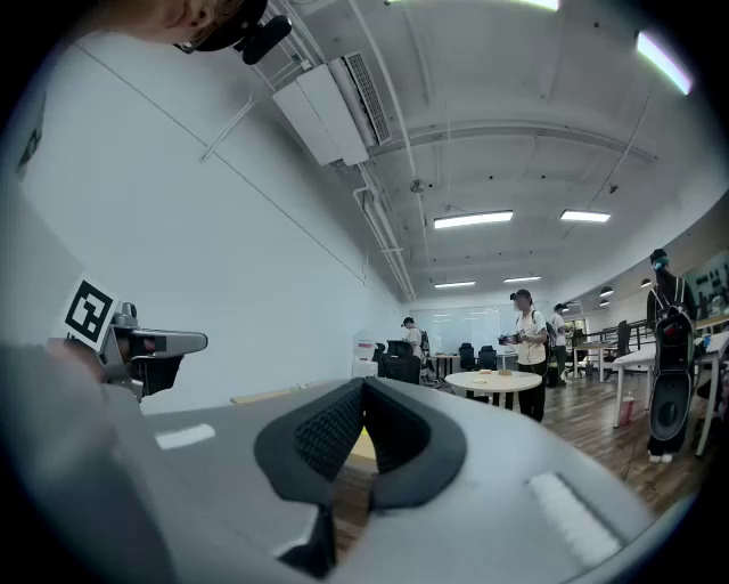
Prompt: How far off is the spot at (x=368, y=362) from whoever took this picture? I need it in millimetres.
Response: 2308 mm

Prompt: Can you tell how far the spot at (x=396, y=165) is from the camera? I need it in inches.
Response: 90.2 in

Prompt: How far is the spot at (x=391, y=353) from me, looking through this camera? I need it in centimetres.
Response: 181.9 cm

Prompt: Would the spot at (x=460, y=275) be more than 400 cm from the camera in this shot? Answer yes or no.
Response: yes

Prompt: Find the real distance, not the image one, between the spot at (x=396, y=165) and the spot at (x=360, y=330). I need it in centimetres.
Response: 264.3 cm

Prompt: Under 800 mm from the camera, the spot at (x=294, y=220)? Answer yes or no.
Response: no

